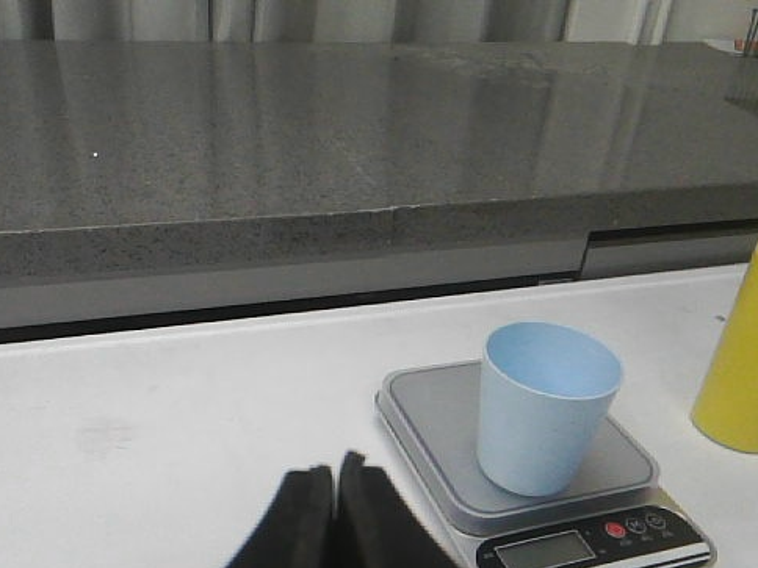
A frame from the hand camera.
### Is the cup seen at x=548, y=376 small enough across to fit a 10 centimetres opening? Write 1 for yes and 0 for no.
1

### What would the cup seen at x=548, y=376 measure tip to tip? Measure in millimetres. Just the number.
101

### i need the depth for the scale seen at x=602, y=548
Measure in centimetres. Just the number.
44.5

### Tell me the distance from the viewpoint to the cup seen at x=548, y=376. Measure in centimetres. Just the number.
46.6

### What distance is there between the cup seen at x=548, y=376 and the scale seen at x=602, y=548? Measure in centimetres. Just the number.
10.3

